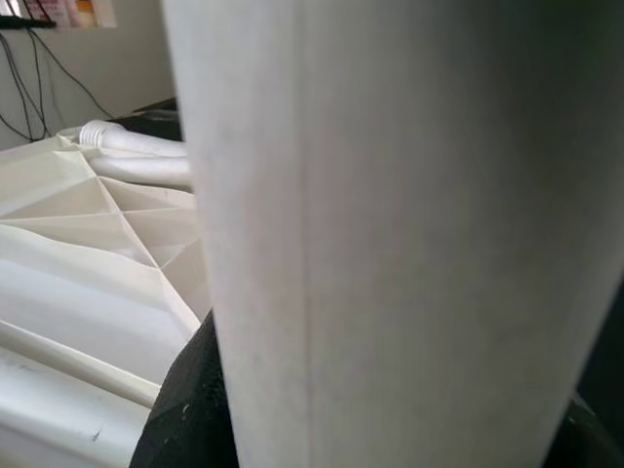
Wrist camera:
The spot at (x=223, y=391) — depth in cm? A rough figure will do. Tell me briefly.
It's 7cm away.
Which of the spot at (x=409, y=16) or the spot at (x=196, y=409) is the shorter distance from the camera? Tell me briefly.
The spot at (x=409, y=16) sits closer.
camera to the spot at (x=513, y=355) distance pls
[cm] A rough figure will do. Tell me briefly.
It's roughly 6cm from the lens.
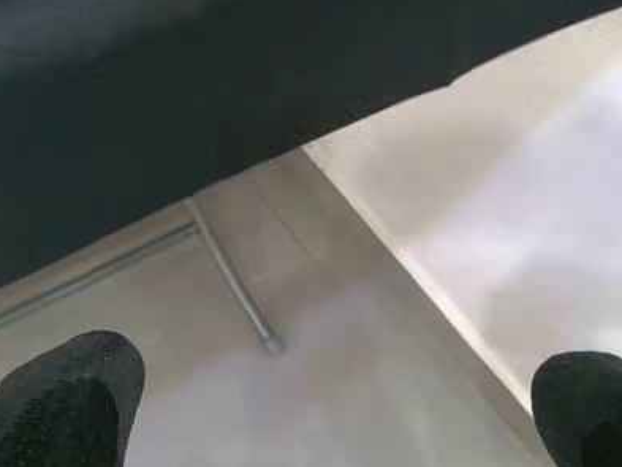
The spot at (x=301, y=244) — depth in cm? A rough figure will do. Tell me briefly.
It's 93cm away.
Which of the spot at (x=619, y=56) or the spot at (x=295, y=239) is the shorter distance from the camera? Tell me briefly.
The spot at (x=619, y=56) sits closer.
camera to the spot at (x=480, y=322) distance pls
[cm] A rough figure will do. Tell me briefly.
It's roughly 86cm from the lens.
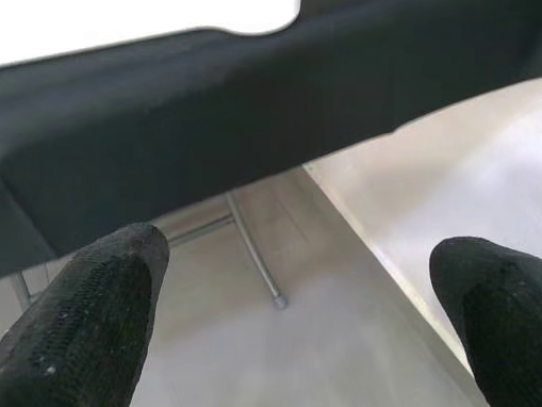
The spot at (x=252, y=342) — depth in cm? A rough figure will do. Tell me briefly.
It's 84cm away.
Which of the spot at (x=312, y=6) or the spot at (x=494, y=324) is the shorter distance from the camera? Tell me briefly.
The spot at (x=494, y=324) sits closer.
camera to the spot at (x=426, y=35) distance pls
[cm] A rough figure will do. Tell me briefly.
It's roughly 35cm from the lens.
